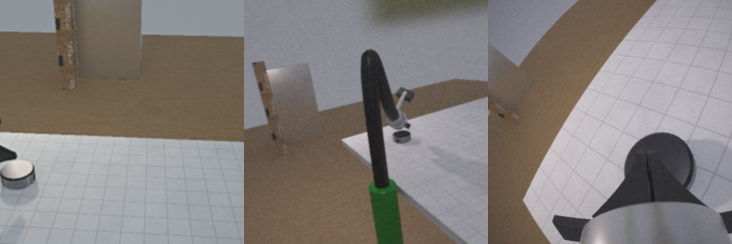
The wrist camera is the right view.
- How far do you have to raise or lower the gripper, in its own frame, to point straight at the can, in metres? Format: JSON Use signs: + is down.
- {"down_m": 0.021}
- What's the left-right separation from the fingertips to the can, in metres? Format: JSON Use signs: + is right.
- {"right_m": 0.028}
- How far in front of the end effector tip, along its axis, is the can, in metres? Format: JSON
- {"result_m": 0.026}
